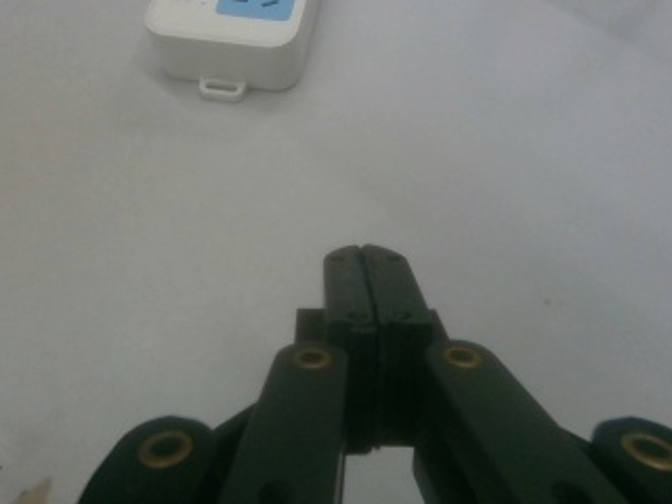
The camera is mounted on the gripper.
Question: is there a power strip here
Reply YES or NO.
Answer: YES

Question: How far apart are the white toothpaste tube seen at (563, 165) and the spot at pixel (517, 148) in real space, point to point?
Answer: The camera can't see the white toothpaste tube from here.

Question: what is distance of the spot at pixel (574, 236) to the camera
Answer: about 195 mm

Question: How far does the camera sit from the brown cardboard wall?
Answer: I don't see a brown cardboard wall.

